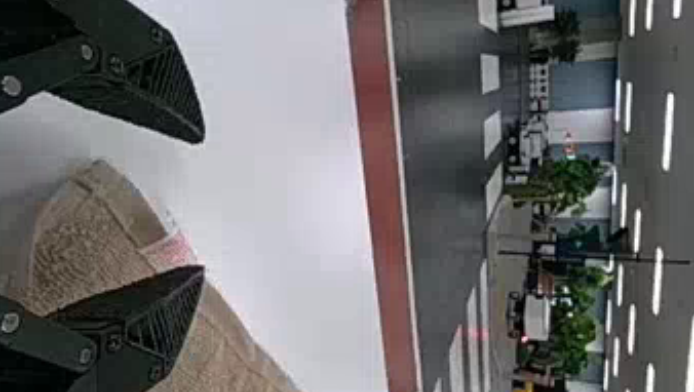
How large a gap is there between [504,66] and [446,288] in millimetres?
5618

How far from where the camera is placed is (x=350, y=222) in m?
0.416

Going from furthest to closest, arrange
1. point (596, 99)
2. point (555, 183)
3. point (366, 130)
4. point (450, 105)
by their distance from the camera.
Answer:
point (596, 99) > point (555, 183) > point (450, 105) > point (366, 130)

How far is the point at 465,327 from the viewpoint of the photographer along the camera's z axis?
16.582 ft

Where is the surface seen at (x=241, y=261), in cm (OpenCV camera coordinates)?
(-6.8, 4.3, 28.9)

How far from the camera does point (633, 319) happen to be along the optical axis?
9542 millimetres

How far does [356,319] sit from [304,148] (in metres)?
0.181

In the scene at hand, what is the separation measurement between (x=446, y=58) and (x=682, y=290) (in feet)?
16.703

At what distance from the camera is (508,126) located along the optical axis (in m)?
8.932

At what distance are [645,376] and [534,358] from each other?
204.9 cm

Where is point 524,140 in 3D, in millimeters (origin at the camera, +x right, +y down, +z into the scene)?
(3583, -1117, 8852)

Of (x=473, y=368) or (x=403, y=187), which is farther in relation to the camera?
(x=473, y=368)

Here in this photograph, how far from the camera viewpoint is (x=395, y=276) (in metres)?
3.043

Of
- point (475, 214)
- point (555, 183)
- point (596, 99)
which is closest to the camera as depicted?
point (475, 214)

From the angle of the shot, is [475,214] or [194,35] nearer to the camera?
[194,35]

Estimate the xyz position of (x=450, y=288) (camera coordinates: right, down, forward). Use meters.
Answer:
(1.054, 0.938, 4.463)

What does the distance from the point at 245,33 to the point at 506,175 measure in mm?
9126

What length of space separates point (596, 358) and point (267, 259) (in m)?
16.127

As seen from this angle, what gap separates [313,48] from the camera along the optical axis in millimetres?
359

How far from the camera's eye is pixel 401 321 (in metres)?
3.163

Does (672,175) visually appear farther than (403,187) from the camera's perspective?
Yes

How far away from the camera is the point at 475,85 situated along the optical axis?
5.693 m

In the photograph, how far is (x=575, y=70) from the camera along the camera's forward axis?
528.01 inches
